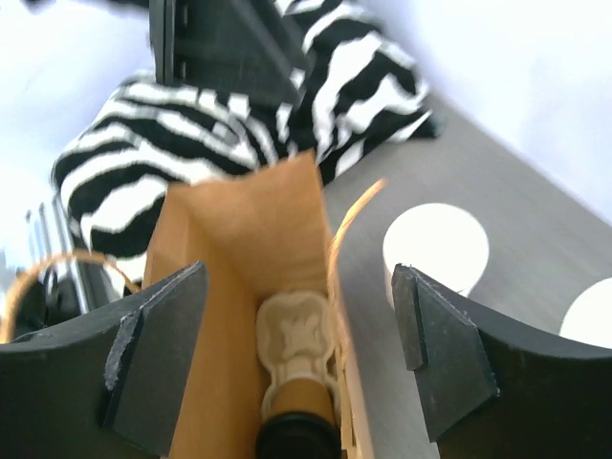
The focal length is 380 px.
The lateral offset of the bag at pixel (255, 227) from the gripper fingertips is 4.7 cm left.
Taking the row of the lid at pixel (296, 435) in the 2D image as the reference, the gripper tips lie above it.
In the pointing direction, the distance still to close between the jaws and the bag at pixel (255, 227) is 14.9 cm.
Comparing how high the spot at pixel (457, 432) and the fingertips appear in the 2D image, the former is lower.
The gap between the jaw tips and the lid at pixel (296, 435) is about 28.0 cm.
